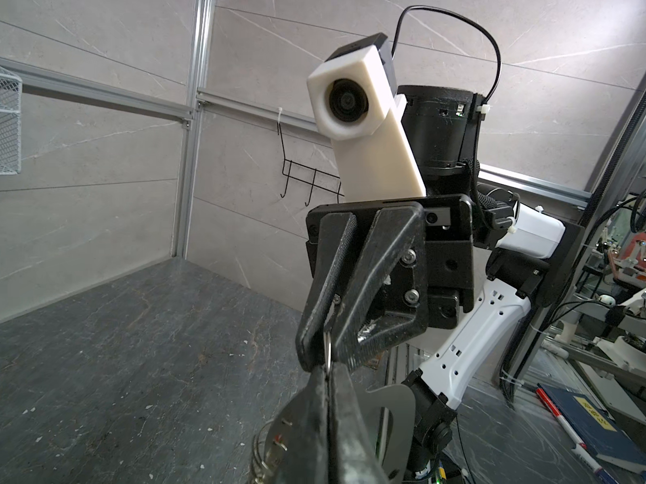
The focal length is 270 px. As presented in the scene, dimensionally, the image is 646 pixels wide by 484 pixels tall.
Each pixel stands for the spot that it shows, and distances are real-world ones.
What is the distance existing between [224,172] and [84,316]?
464 mm

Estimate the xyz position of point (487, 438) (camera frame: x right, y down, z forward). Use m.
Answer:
(0.335, 0.371, 0.557)

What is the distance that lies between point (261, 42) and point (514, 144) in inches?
26.45

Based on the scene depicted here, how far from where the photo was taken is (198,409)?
18.48 inches

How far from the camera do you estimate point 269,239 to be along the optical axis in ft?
2.740

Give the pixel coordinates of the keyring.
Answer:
[328, 351]

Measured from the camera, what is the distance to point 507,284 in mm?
412

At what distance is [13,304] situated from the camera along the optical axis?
0.556 m

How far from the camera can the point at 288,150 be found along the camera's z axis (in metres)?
0.749

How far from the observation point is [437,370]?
0.421m

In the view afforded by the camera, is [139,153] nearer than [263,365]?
No

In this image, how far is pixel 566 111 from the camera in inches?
21.31

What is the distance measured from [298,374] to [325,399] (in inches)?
21.83

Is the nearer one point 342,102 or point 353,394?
point 353,394

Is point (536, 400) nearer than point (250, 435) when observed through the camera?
No

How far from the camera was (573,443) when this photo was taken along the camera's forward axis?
0.593m

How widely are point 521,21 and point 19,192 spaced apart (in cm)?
102.7

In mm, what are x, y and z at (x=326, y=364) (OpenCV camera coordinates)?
(1, 38, 92)
